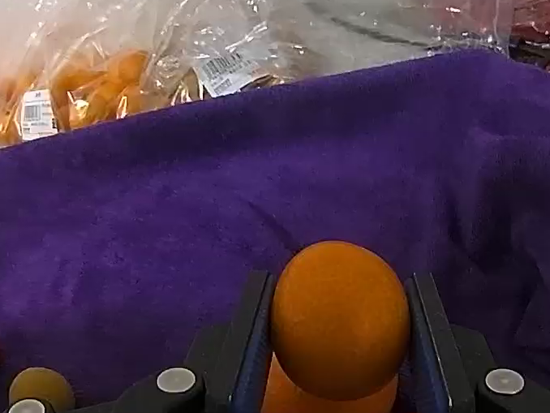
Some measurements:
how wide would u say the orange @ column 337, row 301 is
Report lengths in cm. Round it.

3

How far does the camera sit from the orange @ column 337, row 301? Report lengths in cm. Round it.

10

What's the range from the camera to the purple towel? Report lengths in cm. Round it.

23

